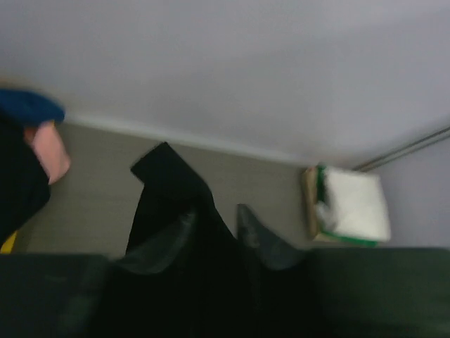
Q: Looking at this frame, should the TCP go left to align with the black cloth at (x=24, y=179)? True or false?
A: True.
